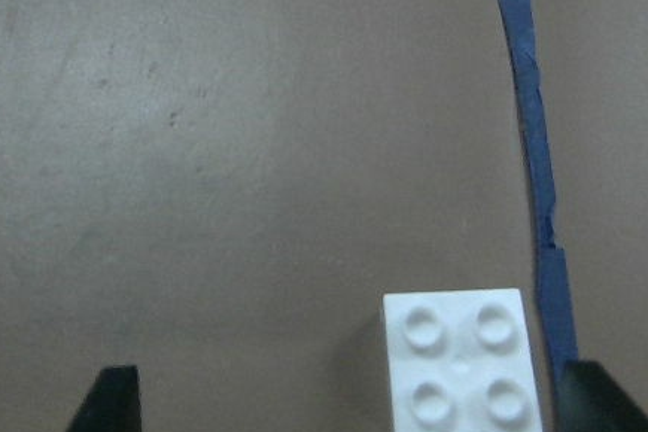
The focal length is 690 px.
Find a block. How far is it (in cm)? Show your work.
Location: (459, 346)
Edge pixels: (390, 369), (531, 361)
Size in pixels = sqrt((531 - 390)^2 + (369 - 361)^2) = 141 px
Physical size: about 3.1 cm
Distance from the camera = focal length * physical size / size in pixels = 690 * 3.1 / 141 = 15.2 cm
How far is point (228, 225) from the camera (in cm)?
19.4
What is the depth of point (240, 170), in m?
0.200
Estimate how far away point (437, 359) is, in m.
0.155
